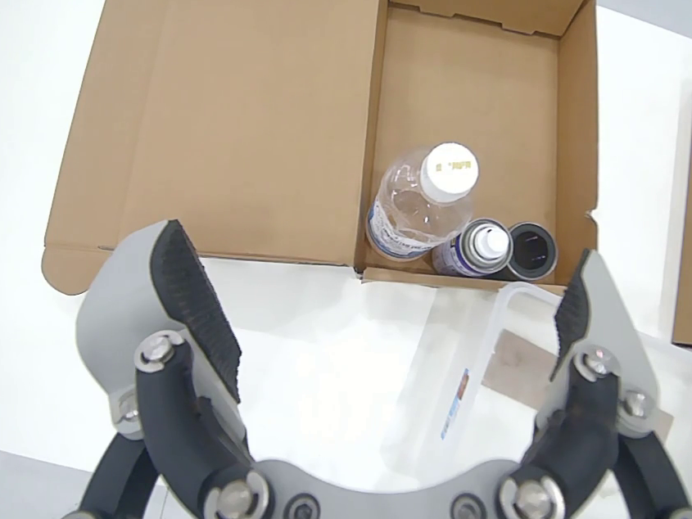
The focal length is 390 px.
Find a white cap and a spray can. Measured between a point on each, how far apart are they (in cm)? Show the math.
White cap: at (446, 175), depth: about 21.2 cm
Spray can: at (479, 250), depth: about 29.5 cm
Gap in the image plane: about 5.5 cm
Depth gap = 29.5 - 21.2 = 8.3 cm
Total distance = sqrt(gap in the image plane^2 + depth gap^2) = sqrt(5.5^2 + 8.3^2) = 10.0 cm
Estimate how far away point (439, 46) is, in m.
0.426
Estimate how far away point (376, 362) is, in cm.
37.4
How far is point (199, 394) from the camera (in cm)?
8.8
